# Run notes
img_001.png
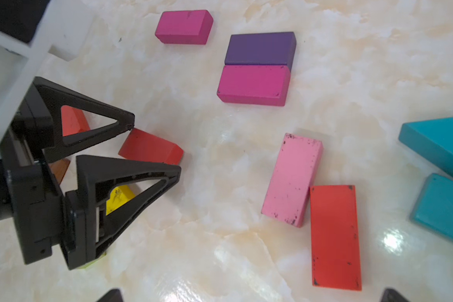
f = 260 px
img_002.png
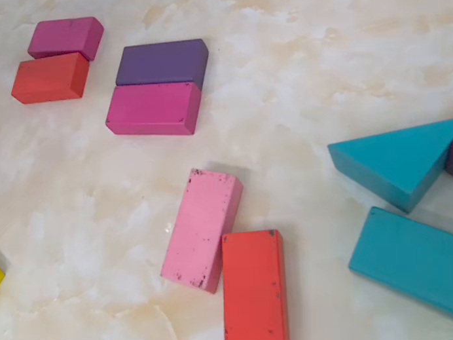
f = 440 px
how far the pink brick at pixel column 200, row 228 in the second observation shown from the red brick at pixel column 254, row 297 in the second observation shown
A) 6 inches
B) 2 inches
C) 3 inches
B) 2 inches
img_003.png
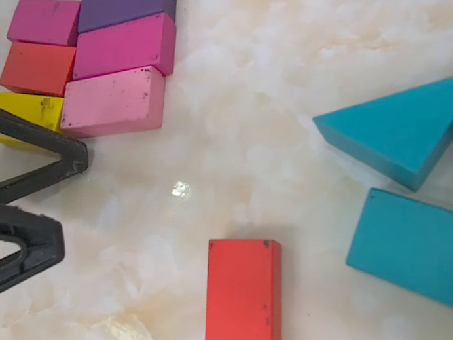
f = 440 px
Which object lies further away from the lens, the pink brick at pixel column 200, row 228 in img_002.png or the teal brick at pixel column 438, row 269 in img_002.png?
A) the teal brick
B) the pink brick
B) the pink brick
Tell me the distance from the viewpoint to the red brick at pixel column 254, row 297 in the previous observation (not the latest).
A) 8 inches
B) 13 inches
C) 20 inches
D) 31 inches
A) 8 inches
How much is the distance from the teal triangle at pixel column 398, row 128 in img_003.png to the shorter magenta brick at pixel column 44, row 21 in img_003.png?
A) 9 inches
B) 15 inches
A) 9 inches
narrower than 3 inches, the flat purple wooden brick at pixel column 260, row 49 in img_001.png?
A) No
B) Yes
B) Yes
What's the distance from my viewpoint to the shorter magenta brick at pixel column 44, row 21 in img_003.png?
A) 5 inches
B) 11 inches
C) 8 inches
B) 11 inches
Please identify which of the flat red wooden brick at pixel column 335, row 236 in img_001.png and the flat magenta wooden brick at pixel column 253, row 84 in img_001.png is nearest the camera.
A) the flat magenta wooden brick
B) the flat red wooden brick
B) the flat red wooden brick
